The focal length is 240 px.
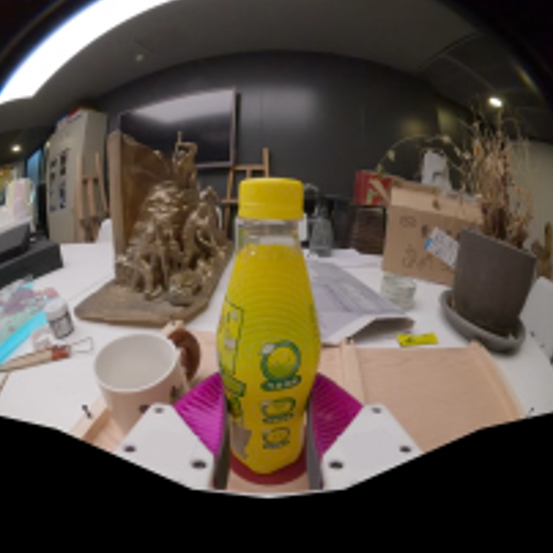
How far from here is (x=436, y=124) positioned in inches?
72.61

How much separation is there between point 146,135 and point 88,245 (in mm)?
1752

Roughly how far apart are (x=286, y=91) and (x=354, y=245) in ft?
5.71

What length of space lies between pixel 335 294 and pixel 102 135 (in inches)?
133.43

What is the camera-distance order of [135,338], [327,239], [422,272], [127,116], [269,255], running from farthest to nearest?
[127,116] > [327,239] > [422,272] > [135,338] > [269,255]

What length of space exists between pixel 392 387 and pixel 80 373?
0.44 metres

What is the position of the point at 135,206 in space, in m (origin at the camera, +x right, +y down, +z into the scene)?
(-0.339, -0.172, 0.490)

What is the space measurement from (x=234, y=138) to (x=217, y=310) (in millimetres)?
2165

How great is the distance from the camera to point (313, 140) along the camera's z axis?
82.74 inches

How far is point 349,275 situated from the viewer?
0.63 meters

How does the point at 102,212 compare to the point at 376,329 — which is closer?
the point at 376,329

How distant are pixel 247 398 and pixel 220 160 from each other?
2414 mm

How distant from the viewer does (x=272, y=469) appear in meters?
0.15

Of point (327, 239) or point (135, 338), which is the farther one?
point (327, 239)

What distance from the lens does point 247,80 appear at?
74.48 inches

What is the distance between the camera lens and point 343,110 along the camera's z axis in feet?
6.41

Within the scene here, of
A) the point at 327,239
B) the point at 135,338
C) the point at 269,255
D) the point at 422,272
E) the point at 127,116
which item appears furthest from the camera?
the point at 127,116

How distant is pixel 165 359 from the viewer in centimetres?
20.7

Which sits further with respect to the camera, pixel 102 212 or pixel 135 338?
pixel 102 212

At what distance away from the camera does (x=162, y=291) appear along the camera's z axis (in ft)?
1.36

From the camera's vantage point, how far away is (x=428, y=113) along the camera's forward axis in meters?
1.81

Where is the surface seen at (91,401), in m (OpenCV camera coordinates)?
(-0.231, 0.156, 0.198)

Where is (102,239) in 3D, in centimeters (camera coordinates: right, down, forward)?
(-141.9, -31.3, 156.3)
